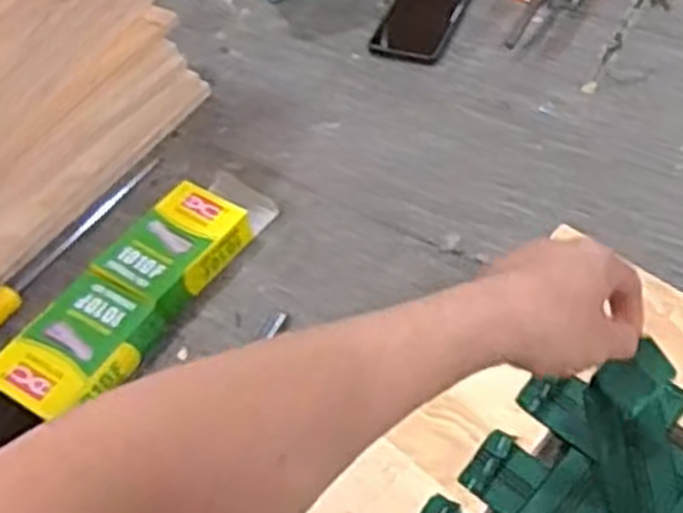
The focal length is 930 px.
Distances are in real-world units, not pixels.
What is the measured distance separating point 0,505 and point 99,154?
0.563 metres

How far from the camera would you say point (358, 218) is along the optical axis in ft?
2.678

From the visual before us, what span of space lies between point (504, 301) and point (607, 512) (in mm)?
210

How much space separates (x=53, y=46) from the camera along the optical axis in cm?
79.6

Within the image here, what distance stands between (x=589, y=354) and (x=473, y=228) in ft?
0.977

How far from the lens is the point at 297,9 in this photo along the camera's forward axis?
3.363 ft

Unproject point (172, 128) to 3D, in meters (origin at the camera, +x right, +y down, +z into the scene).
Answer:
(-0.160, -0.126, 0.905)

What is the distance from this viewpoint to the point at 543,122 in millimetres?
860

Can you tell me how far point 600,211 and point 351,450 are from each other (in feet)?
1.466

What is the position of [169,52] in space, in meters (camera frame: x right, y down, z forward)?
(-0.161, -0.196, 0.886)

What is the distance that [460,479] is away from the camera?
2.080 ft

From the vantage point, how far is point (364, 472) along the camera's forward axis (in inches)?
25.30

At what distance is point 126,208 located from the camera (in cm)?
85.0

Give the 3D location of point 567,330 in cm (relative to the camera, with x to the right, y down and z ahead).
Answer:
(12.2, 3.9, 49.4)

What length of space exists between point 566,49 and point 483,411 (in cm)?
43.4

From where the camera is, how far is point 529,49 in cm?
93.1

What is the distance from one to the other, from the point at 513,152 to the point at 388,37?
0.215 m

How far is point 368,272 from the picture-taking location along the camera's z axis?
789mm
